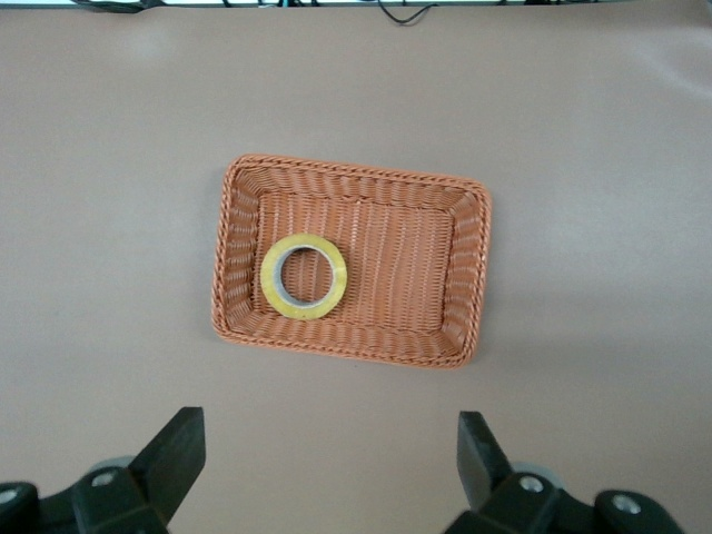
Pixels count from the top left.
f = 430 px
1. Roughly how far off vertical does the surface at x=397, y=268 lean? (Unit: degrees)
89
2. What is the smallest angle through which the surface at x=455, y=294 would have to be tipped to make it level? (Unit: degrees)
65
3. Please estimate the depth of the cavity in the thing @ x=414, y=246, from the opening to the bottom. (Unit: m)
0.060
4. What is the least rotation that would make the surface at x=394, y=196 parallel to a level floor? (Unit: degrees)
66
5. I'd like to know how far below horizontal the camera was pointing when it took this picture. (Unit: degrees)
88
